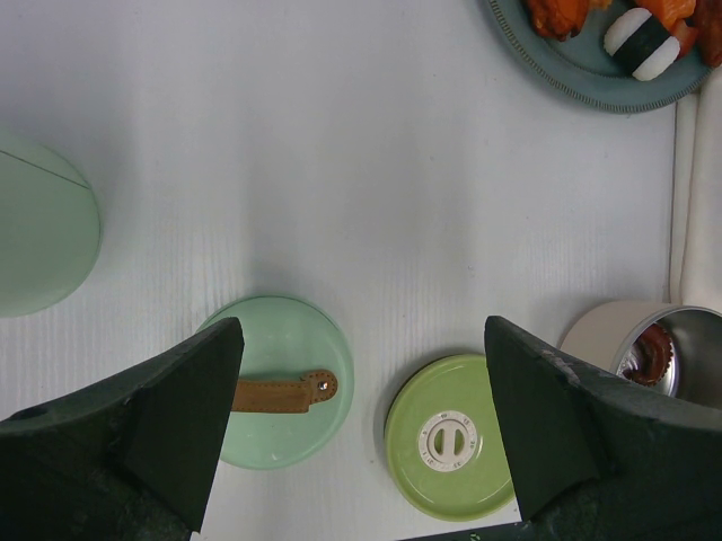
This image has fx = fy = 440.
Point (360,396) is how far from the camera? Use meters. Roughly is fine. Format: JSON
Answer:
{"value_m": 0.30}
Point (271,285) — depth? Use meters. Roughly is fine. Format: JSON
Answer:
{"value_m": 0.28}
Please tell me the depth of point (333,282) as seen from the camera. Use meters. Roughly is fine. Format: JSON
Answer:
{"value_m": 0.29}
